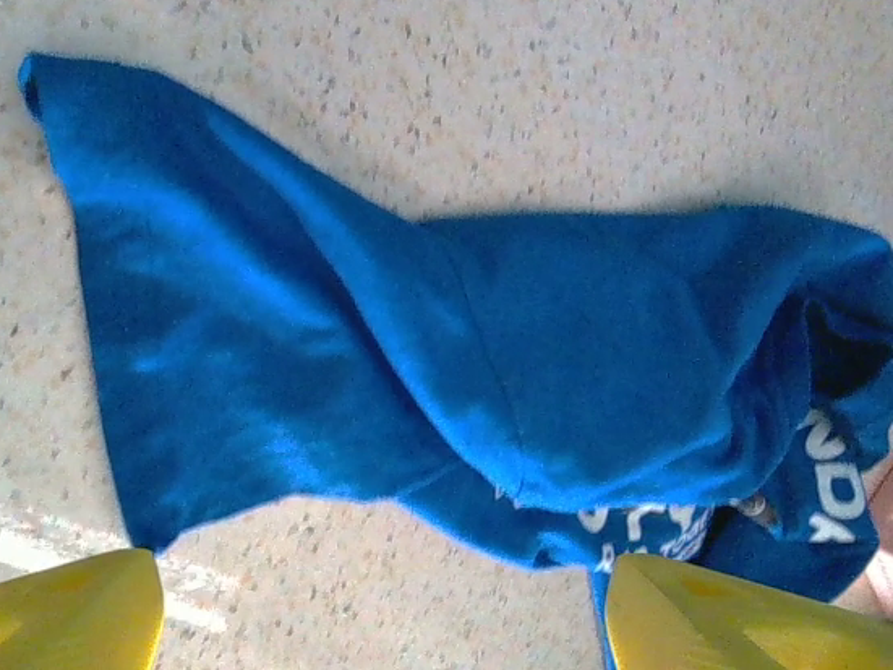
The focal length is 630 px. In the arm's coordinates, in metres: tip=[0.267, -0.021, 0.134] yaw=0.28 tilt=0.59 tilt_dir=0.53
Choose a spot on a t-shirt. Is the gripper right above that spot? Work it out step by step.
T-shirt: pixel (504, 336)
Spot straight below the gripper: (164, 354)
Error right in the image ≈ 0.113 m
Error up in the image ≈ -0.008 m (measured parallel to the ground, though from here the point appears above the landing spot)
Image right, in the arm's axes = (cos(yaw), sin(yaw)) = (cos(0.28), sin(0.28)) = (0.961, 0.276)
Image up, in the arm's axes = (-sin(yaw), cos(yaw)) = (-0.276, 0.961)
Move = error right * image right + error up * image up = 0.113 * (0.961, 0.276) + (-0.008) * (-0.276, 0.961) = (0.111, 0.024) m
Goal = tip + move = (0.267, -0.021) + (0.111, 0.024) = (0.378, 0.003) m
Distance to move = sqrt(0.111^2 + 0.024^2) = 0.114 m
Lined up (within 0.02 m)? 0.114 >= 0.02, so no
